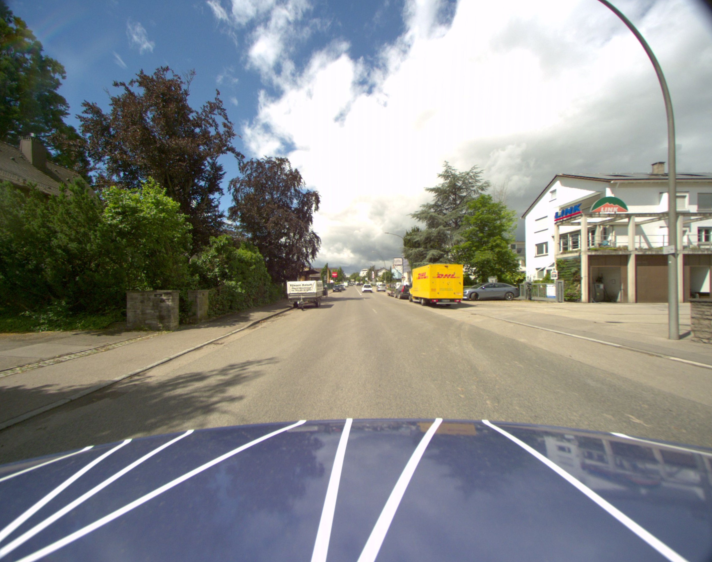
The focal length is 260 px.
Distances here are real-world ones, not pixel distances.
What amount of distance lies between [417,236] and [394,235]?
30.8 feet

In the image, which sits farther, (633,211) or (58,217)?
(633,211)

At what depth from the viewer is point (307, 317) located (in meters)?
13.5

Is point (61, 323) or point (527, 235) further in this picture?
point (527, 235)

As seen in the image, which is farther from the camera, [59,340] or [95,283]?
[95,283]

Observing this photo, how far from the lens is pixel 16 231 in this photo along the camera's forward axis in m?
6.90

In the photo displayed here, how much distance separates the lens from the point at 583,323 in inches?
434

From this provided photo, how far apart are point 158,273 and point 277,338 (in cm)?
740

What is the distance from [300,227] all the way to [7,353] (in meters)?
20.2

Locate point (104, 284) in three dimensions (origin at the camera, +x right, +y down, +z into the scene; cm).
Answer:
(-812, 12, 836)

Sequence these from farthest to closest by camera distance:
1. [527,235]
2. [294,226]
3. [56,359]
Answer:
[527,235] → [294,226] → [56,359]

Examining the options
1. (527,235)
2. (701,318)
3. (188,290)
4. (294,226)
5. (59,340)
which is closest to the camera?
(701,318)

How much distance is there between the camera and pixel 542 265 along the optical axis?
29783 millimetres

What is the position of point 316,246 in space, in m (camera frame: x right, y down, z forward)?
(-3.70, -3.19, 24.57)

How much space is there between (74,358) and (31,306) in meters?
4.77

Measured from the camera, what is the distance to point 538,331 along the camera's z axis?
965cm

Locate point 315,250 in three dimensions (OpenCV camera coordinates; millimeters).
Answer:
(-3770, -2749, 24158)

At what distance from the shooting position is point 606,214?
74.0 feet

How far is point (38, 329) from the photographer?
26.7ft

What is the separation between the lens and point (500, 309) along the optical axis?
16739 mm

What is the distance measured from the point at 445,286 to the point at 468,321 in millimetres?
5511

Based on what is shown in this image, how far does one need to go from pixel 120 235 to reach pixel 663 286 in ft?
105

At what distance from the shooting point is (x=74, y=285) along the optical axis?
8.36 meters
